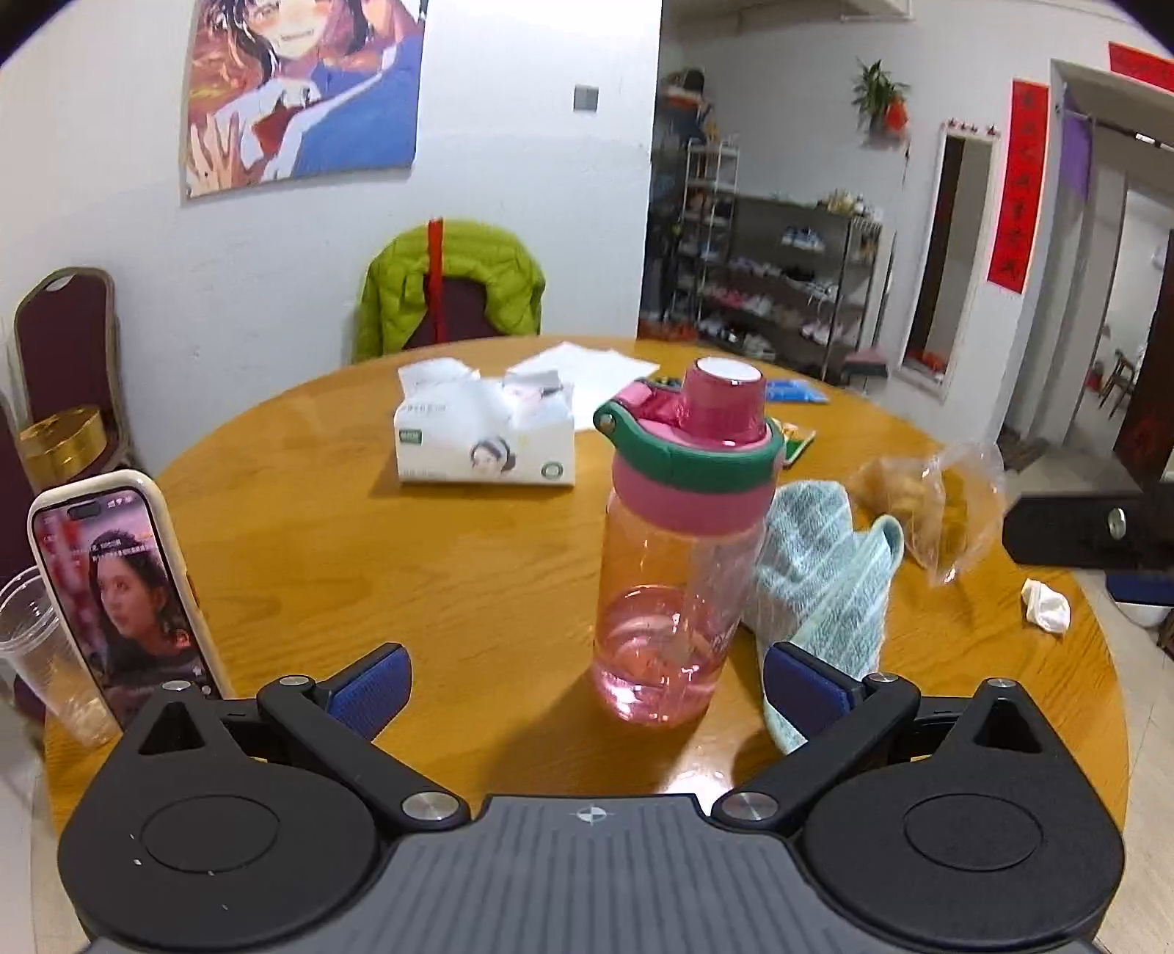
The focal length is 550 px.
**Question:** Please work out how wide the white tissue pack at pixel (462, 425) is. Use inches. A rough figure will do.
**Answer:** 3 in

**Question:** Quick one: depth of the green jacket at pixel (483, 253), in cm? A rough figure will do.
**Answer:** 137 cm

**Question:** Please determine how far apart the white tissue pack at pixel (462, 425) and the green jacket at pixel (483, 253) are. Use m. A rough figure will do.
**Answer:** 1.16 m

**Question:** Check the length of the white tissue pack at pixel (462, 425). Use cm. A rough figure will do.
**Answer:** 15 cm

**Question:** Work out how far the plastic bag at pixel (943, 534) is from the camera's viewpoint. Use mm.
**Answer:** 387 mm

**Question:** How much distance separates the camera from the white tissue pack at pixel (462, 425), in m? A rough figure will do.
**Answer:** 0.43 m

